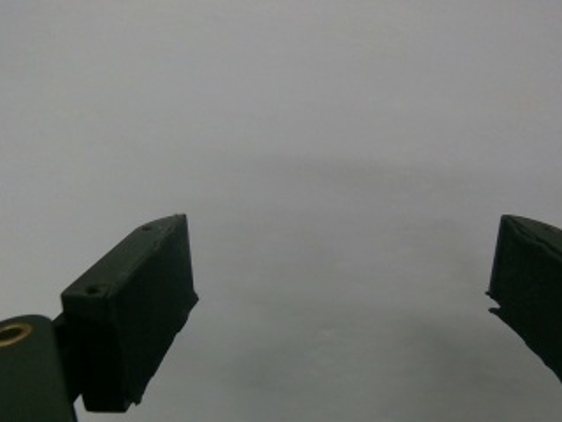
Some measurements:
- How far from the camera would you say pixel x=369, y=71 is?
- about 18.5 cm
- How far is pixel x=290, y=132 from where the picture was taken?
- about 17.0 cm
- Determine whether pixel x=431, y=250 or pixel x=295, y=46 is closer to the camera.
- pixel x=431, y=250
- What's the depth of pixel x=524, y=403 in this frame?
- about 10.7 cm
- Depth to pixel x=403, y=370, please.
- about 11.5 cm
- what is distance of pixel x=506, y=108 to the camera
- about 16.4 cm
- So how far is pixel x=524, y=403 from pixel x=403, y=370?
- about 3.6 cm
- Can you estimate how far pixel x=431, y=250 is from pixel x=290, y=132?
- about 7.8 cm
